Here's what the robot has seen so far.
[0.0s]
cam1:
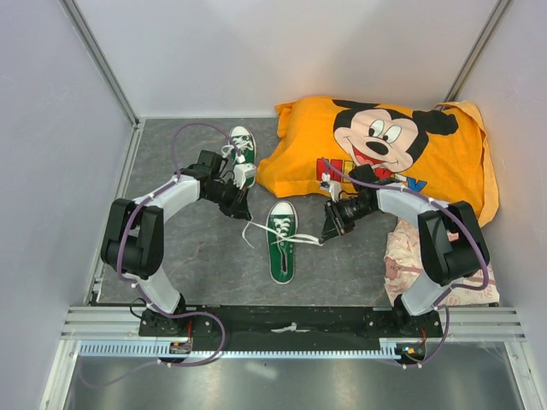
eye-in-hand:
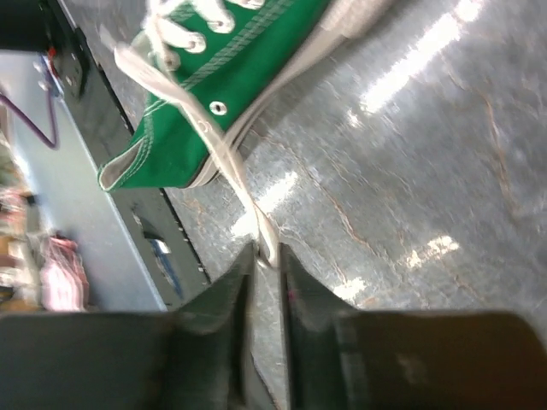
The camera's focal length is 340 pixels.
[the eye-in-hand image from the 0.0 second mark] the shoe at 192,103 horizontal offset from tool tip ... Left: 3 cm.
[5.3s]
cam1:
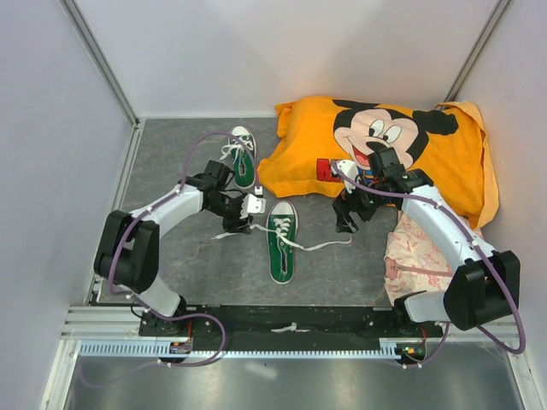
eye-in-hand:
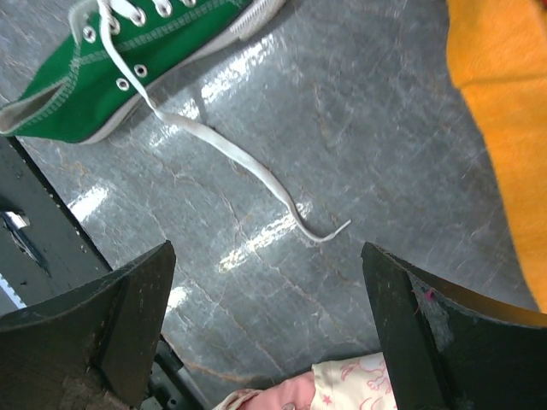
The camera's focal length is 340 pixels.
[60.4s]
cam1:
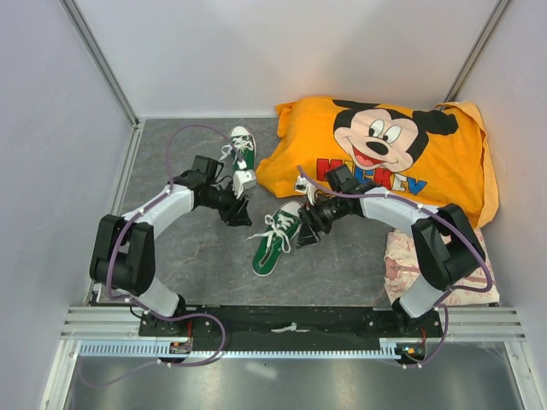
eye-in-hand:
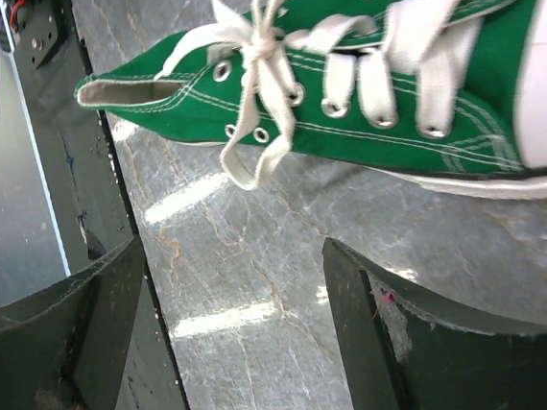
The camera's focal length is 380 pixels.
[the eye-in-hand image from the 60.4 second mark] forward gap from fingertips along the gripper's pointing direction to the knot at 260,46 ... 5 cm.
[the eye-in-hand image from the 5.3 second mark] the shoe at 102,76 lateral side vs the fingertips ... Left.
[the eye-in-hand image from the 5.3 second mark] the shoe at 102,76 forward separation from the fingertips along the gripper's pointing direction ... 14 cm.
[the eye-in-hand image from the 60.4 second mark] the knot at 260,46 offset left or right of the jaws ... Right: 1 cm.
